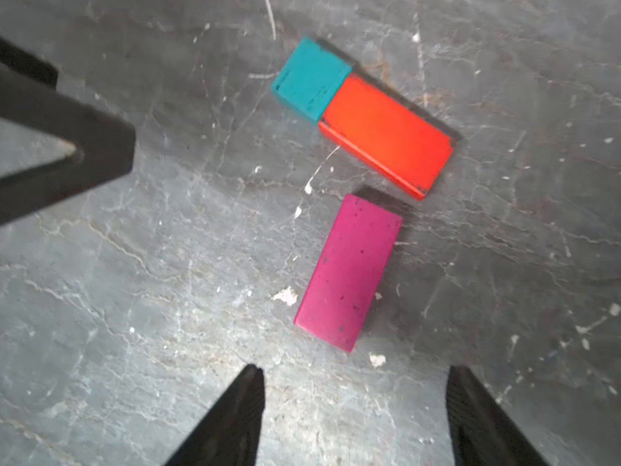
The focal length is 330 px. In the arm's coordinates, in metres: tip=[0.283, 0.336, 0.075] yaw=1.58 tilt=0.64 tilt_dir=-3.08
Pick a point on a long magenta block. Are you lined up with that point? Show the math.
Long magenta block: at (348, 272)
Spot straight below the gripper: (367, 329)
Offset right in the image ≈ -0.009 m
Offset up in the image ≈ 0.026 m
Image right, in the arm's axes = (cos(yaw), sin(yaw)) = (cos(1.58), sin(1.58)) = (-0.009, 1.000)
Image up, in the arm's axes = (-sin(yaw), cos(yaw)) = (-1.000, -0.009)
Move = offset right × image right + offset up × image up = -0.009 × (-0.009, 1.000) + 0.026 × (-1.000, -0.009) = (-0.026, -0.009) m
Goal = tip + move = (0.283, 0.336) + (-0.026, -0.009) = (0.257, 0.327) m
Distance to move = √((-0.026)² + (-0.009)²) = 0.028 m
Lined up (within 0.02 m)? 0.028 ≥ 0.02, so no
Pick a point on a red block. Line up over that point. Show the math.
Red block: at (387, 136)
Spot straight below the gripper: (367, 329)
Offset right in the image ≈ 0.010 m
Offset up in the image ≈ 0.084 m
Image right, in the arm's axes = (cos(yaw), sin(yaw)) = (cos(1.58), sin(1.58)) = (-0.009, 1.000)
Image up, in the arm's axes = (-sin(yaw), cos(yaw)) = (-1.000, -0.009)
Move = offset right × image right + offset up × image up = 0.010 × (-0.009, 1.000) + 0.084 × (-1.000, -0.009) = (-0.084, 0.009) m
Goal = tip + move = (0.283, 0.336) + (-0.084, 0.009) = (0.199, 0.345) m
Distance to move = √((-0.084)² + 0.009²) = 0.084 m
Lined up already (within 0.02 m)? 0.084 ≥ 0.02, so no
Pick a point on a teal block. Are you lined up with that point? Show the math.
Teal block: at (312, 77)
Spot straight below the gripper: (367, 329)
Offset right in the image ≈ -0.026 m
Offset up in the image ≈ 0.112 m
Image right, in the arm's axes = (cos(yaw), sin(yaw)) = (cos(1.58), sin(1.58)) = (-0.009, 1.000)
Image up, in the arm's axes = (-sin(yaw), cos(yaw)) = (-1.000, -0.009)
Move = offset right × image right + offset up × image up = -0.026 × (-0.009, 1.000) + 0.112 × (-1.000, -0.009) = (-0.112, -0.027) m
Goal = tip + move = (0.283, 0.336) + (-0.112, -0.027) = (0.171, 0.309) m
Distance to move = √((-0.112)² + (-0.027)²) = 0.115 m
Lined up (within 0.02 m)? 0.115 ≥ 0.02, so no
